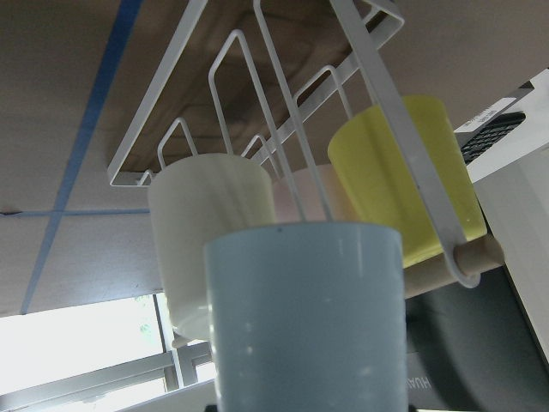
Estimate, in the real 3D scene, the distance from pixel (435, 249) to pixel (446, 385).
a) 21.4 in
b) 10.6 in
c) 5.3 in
a)
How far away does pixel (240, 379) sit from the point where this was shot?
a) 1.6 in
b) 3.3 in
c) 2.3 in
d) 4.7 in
d)
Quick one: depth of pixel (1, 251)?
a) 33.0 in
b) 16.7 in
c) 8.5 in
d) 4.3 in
b)
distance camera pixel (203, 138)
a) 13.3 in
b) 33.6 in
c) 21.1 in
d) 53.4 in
a)
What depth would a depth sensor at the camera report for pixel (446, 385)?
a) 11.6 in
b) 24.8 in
b)
